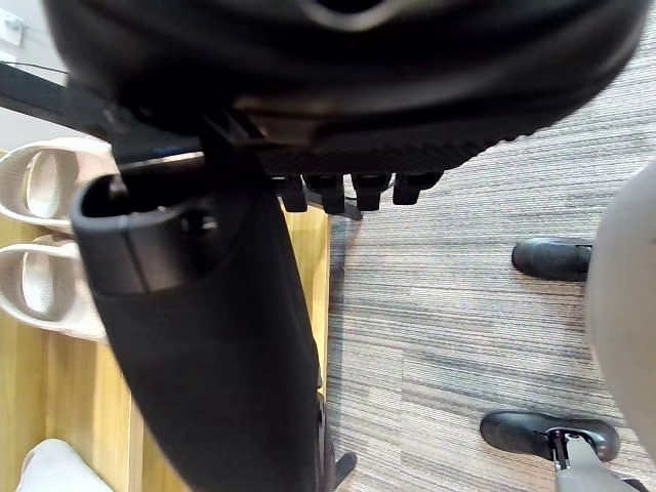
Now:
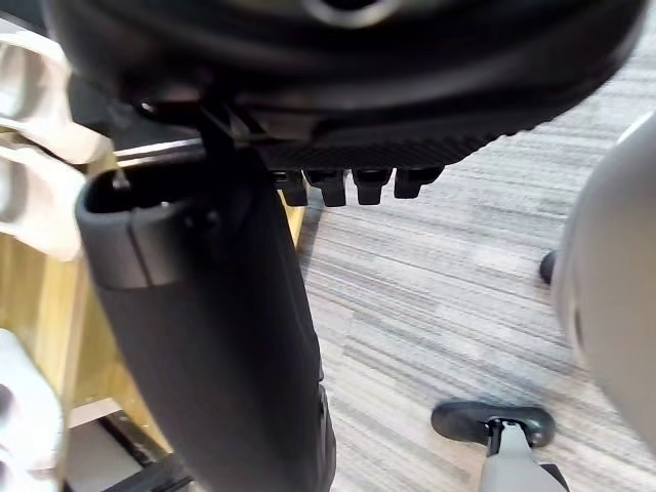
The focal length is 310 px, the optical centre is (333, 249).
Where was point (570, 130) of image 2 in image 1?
[573, 128]
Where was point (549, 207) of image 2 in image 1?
[578, 201]
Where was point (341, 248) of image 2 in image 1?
[374, 288]
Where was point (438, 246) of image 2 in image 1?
[474, 264]
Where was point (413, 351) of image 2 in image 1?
[480, 380]
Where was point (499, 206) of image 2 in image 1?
[526, 212]
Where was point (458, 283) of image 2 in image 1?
[507, 297]
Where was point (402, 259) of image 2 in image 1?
[440, 285]
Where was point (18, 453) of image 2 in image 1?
out of view
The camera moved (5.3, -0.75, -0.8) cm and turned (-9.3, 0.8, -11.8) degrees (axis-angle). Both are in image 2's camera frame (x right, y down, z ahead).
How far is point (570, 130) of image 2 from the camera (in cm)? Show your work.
Match in image 1: (573, 128)
Lens distortion: small
With the camera's turn undone = (573, 128) rotated by (9.3, -0.8, 11.8) degrees = (608, 124)
Parallax in x = 608 - 570 = 38 px
Pixels from centre = 608 - 333 = 275 px
Depth = (focal length · move right - pixels from centre · move ahead) / parallax = (310 · 5.3 - 275 · (-0.8)) / 38 = (1643 - (-220)) / 38 = 1863 / 38 = 49.0 cm
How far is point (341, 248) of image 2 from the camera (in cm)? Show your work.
Match in image 1: (374, 288)
Lens distortion: small
With the camera's turn undone = (374, 288) rotated by (9.3, -0.8, 11.8) degrees = (366, 245)
Parallax in x = 366 - 341 = 25 px
Pixels from centre = 366 - 333 = 33 px
Depth = (focal length · move right - pixels from centre · move ahead) / parallax = (310 · 5.3 - 33 · (-0.8)) / 25 = (1643 - (-26.4)) / 25 = 1669.4 / 25 = 66.8 cm
